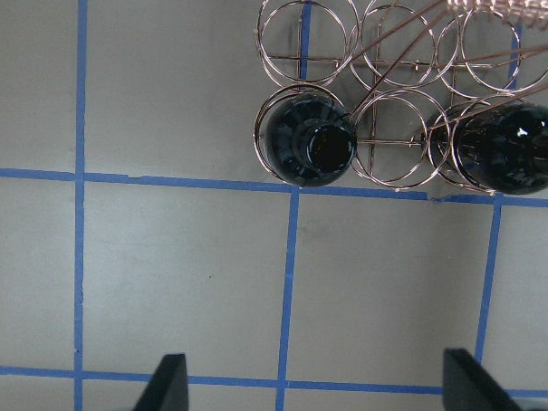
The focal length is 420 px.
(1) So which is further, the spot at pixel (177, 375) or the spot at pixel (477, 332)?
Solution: spot at pixel (477, 332)
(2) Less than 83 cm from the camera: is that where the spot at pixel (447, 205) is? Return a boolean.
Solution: true
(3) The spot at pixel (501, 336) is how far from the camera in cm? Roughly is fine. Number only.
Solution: 50
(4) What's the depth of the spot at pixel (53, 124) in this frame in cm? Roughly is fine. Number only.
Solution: 47
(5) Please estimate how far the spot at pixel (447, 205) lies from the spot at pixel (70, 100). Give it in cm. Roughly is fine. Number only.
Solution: 44
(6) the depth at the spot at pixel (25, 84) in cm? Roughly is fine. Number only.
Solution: 47
